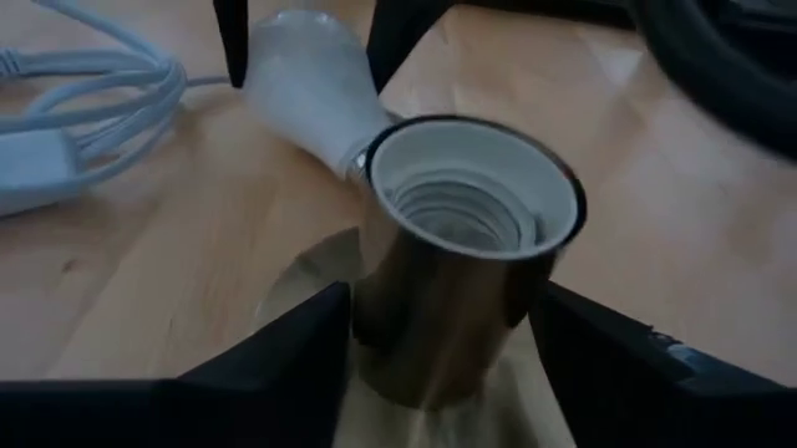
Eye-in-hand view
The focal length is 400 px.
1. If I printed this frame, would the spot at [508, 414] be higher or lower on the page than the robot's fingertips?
The spot at [508, 414] is lower in the frame.
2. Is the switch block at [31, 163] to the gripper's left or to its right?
Looks like left.
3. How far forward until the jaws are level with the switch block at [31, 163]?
Something like 4.9 cm.
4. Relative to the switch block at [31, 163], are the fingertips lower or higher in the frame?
In the frame, the fingertips appear lower than the switch block at [31, 163].
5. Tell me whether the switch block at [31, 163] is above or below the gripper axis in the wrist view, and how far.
Go 2.7 cm up.
